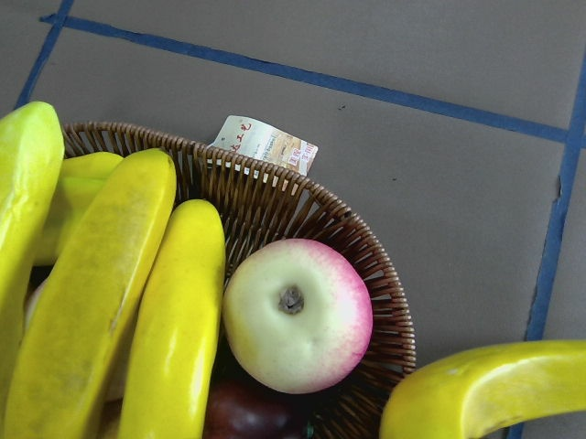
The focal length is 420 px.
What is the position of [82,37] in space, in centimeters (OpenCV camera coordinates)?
(-17.0, -14.6, 33.9)

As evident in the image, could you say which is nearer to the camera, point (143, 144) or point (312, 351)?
point (312, 351)

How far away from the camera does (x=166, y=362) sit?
0.603 ft

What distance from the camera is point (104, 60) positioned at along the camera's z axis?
33.3cm

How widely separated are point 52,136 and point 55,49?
15.7 cm

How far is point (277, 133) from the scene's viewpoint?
0.305 meters

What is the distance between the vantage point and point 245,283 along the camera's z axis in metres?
0.215

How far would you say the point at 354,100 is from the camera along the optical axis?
31.0 centimetres

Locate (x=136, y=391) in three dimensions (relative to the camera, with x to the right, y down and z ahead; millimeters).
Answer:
(-67, 75, 182)

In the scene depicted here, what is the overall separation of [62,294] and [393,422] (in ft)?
0.532

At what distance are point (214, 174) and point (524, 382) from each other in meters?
0.213

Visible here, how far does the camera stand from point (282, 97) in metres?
0.315

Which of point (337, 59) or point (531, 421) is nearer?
point (531, 421)

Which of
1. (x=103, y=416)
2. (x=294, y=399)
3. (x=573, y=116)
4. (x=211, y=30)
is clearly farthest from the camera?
(x=211, y=30)

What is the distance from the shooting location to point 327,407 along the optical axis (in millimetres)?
255

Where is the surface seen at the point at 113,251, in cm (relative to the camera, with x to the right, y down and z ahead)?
(-8.4, 1.5, 19.8)

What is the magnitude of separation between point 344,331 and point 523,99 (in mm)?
217

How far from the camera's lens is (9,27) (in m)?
0.347

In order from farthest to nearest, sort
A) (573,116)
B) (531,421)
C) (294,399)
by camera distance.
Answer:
(573,116), (531,421), (294,399)

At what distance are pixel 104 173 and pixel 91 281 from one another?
3.26 inches

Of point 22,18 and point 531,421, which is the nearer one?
point 531,421

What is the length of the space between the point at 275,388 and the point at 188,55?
25.2 centimetres

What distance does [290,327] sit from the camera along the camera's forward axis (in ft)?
0.666
